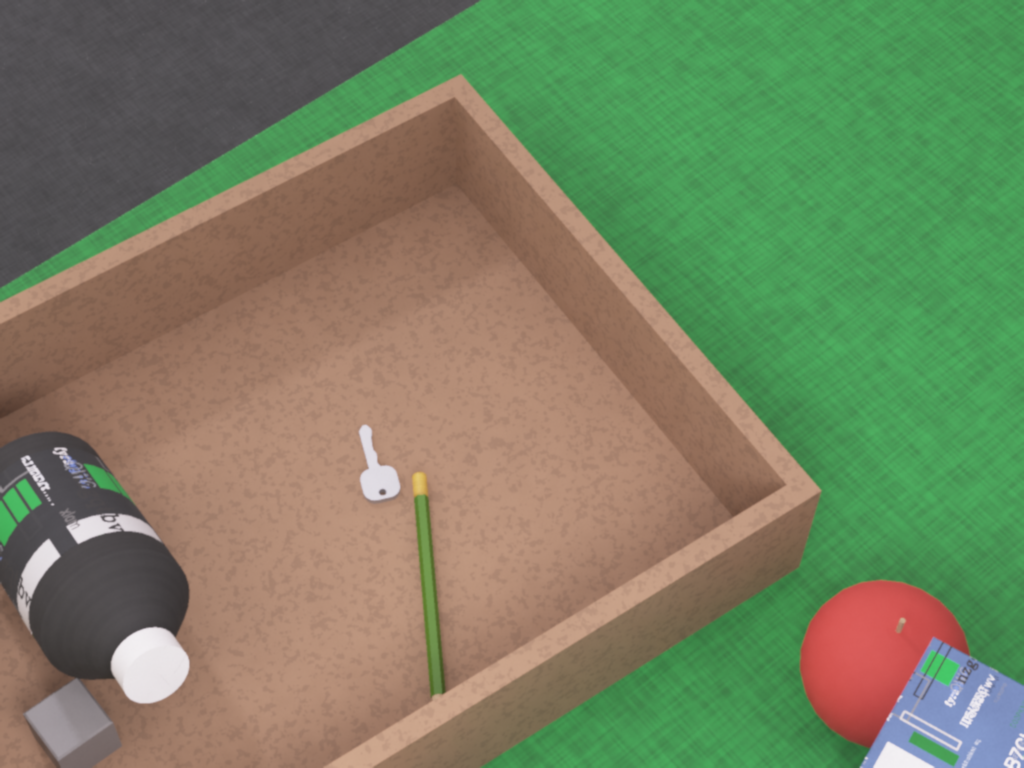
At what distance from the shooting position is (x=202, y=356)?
1026 mm

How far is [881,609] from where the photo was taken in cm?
88.0

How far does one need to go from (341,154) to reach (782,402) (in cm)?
25.9

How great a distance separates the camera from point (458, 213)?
3.540 ft

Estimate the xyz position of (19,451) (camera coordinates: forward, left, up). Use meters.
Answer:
(0.914, 0.227, -0.031)

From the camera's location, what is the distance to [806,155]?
110.8 centimetres

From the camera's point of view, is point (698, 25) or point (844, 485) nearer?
point (844, 485)

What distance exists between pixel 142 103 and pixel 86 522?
113.2 centimetres

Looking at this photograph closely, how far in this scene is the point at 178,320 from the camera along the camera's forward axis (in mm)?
1032

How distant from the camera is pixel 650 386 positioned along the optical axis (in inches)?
38.99

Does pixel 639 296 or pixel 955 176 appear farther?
pixel 955 176

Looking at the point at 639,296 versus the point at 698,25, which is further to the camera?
the point at 698,25

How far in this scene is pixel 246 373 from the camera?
1.021 metres

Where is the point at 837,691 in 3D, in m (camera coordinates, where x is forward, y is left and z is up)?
(0.876, -0.144, -0.136)

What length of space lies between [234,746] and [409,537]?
134 mm

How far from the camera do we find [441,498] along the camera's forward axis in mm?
983

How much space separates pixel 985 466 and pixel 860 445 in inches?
2.48
